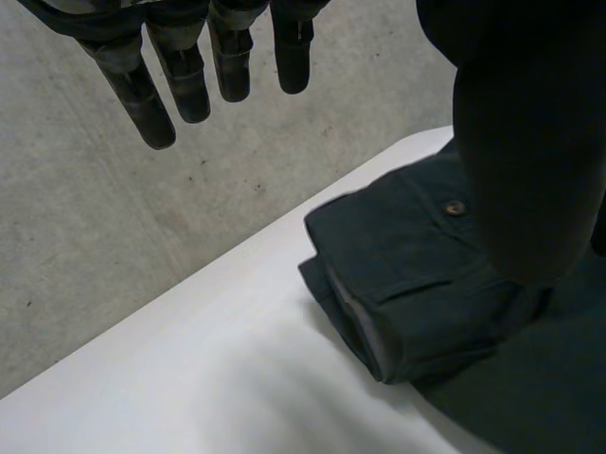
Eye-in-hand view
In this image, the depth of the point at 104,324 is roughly 609 mm.
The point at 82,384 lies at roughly 461 mm from the camera.
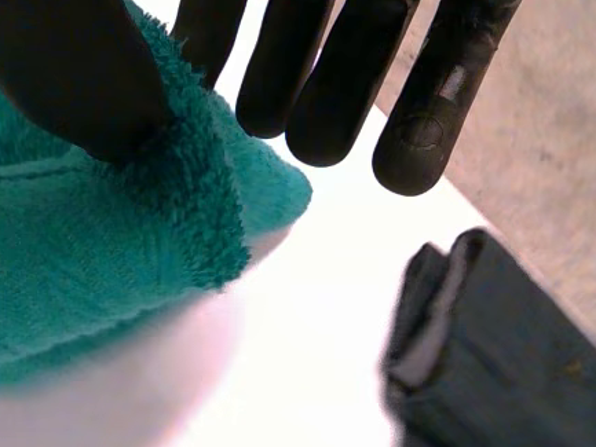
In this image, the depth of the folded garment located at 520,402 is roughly 376 mm.
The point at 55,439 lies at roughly 233 mm from the camera.
